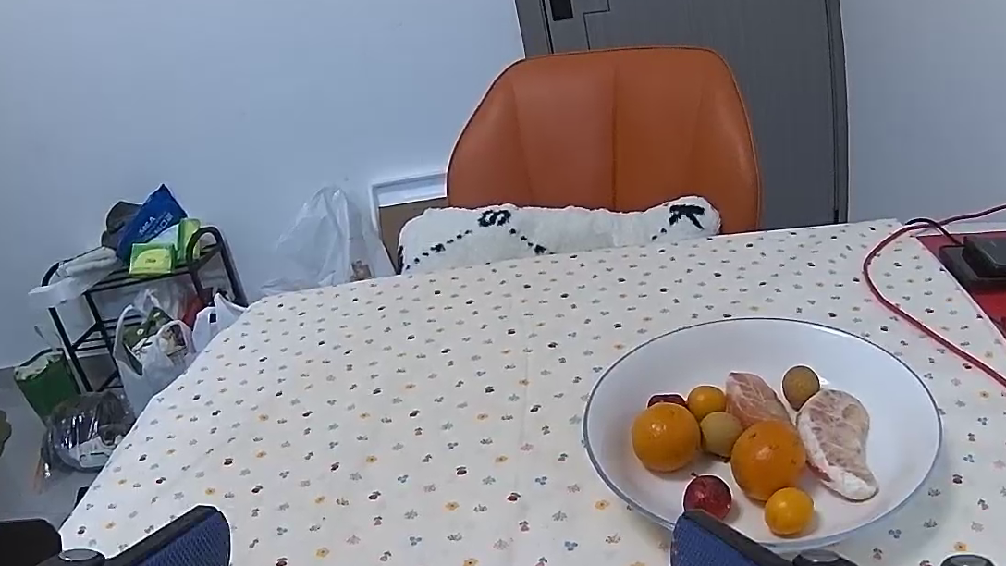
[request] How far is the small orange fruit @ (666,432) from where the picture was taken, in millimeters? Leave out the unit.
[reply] 362
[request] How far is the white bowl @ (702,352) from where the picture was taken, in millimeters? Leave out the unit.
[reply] 432
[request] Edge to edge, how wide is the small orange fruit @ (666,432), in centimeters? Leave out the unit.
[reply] 3.9
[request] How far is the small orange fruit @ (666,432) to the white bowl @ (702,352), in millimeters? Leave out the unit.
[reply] 95
